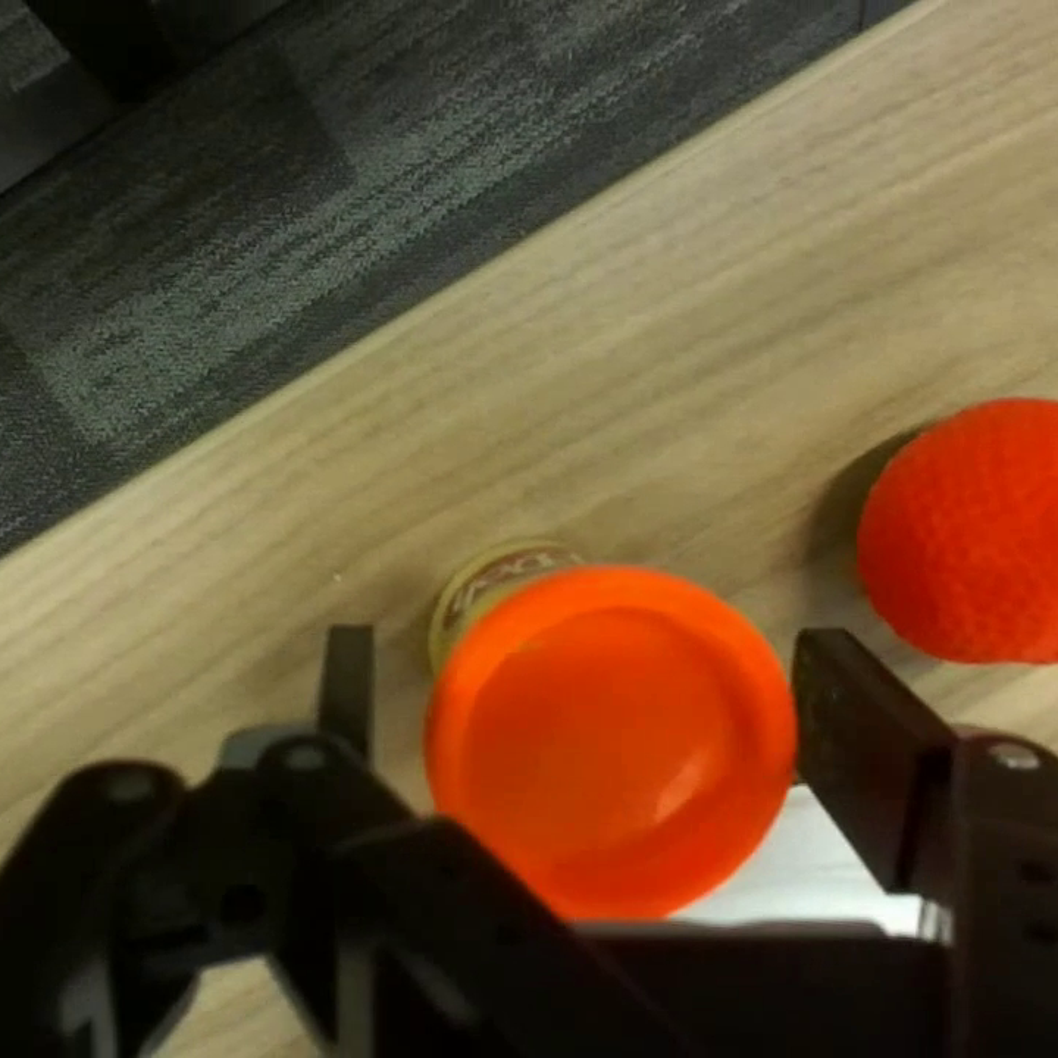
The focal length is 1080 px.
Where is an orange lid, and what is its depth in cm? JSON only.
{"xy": [606, 751], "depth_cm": 15.0}
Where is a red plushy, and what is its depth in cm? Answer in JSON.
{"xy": [1020, 529], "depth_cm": 15.8}
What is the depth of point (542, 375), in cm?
18.9
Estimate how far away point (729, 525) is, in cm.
19.8
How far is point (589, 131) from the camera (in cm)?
118.9
